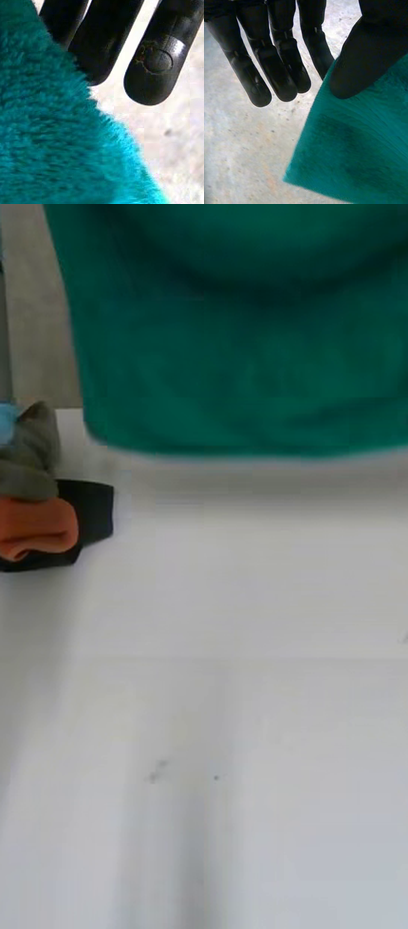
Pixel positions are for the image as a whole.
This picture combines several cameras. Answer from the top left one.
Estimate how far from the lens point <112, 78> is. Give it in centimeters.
70.9 cm
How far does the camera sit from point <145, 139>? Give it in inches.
27.5 in
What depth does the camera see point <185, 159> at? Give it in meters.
0.735 m
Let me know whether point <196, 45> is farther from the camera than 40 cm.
Yes
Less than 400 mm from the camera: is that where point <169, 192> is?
No
